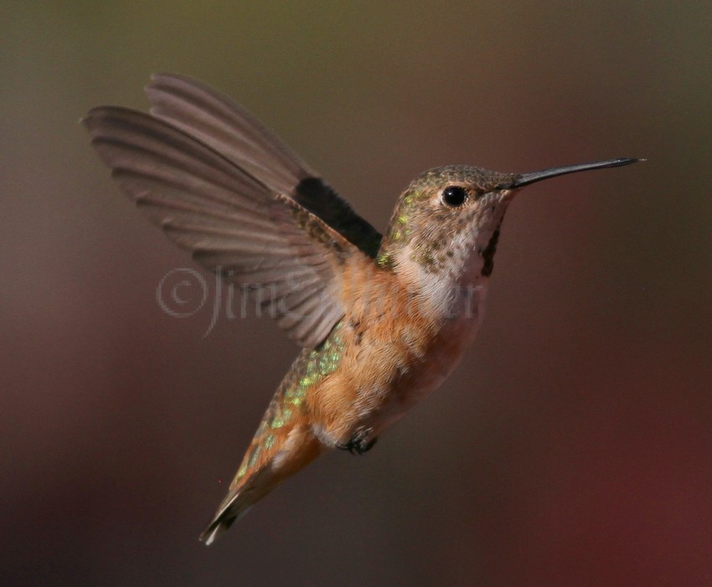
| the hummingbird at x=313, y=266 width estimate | 0.058 m |
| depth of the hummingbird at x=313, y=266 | 0.179 m |
